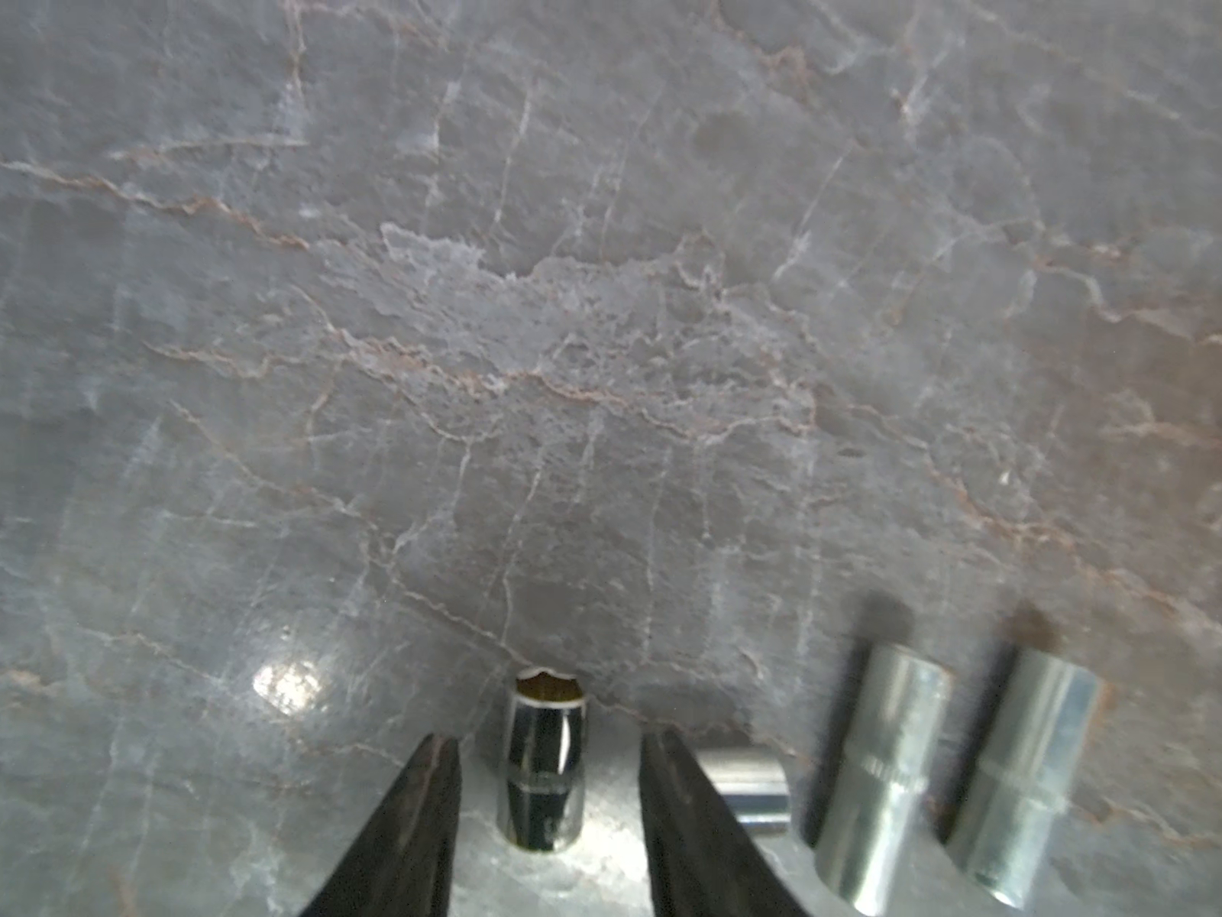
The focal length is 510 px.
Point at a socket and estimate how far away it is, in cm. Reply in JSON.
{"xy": [543, 773], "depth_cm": 9.2}
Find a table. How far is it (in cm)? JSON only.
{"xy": [535, 319], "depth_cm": 10.5}
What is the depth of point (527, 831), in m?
0.093
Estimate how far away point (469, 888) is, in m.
0.107
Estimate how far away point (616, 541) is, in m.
0.108
